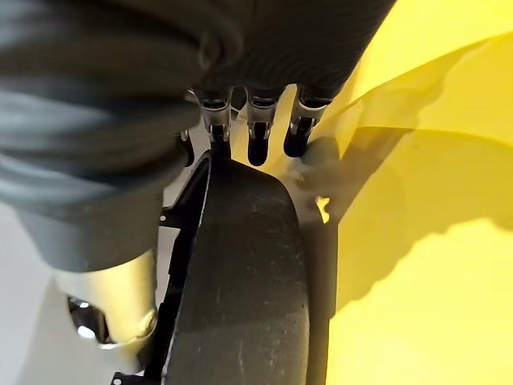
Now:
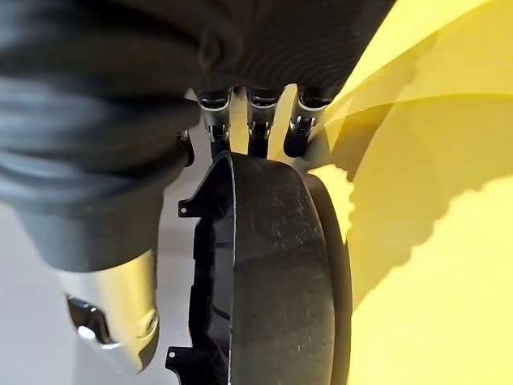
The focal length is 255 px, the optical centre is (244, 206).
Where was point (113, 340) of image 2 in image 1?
on the gripper
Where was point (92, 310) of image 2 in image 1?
on the gripper
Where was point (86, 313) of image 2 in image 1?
on the gripper
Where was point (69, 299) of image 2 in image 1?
on the gripper
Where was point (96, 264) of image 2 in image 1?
on the gripper
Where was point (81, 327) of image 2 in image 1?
on the gripper
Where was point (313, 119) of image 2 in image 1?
on the gripper
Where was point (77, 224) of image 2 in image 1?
on the gripper
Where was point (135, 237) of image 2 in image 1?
on the gripper
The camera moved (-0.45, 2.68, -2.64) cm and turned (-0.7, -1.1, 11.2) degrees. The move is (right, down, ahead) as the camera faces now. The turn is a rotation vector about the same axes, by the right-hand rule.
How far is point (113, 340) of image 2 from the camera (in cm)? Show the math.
In image 1: it moves with the camera, so can't triangulate
Estimated depth: about 8.5 cm
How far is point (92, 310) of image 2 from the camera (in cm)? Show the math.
In image 1: it moves with the camera, so can't triangulate
Estimated depth: about 7.5 cm
